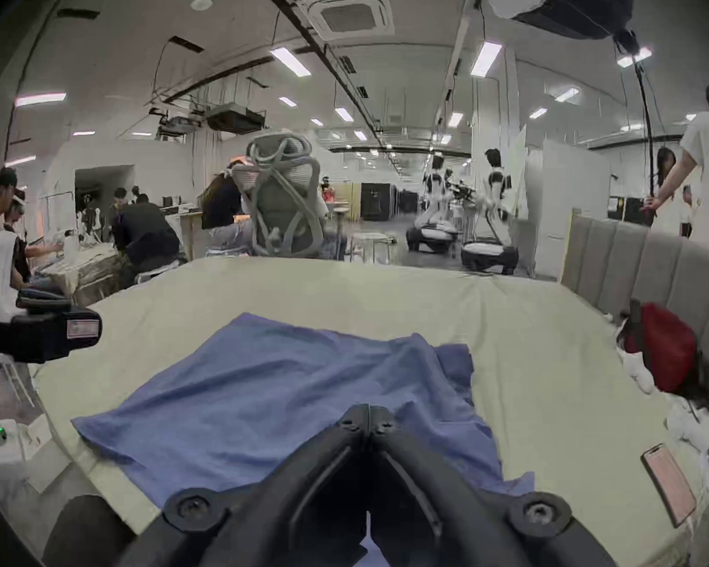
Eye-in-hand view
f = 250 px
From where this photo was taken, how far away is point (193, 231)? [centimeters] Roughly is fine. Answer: 231
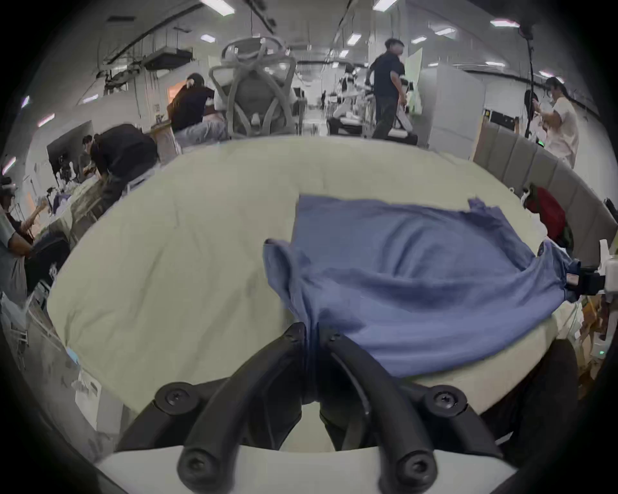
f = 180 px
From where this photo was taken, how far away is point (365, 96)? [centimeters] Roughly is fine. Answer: 254
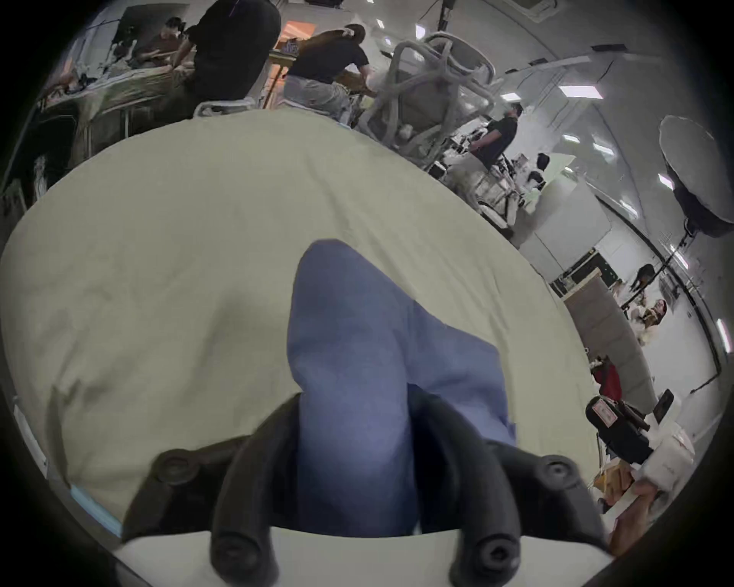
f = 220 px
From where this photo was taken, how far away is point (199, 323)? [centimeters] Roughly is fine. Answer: 12
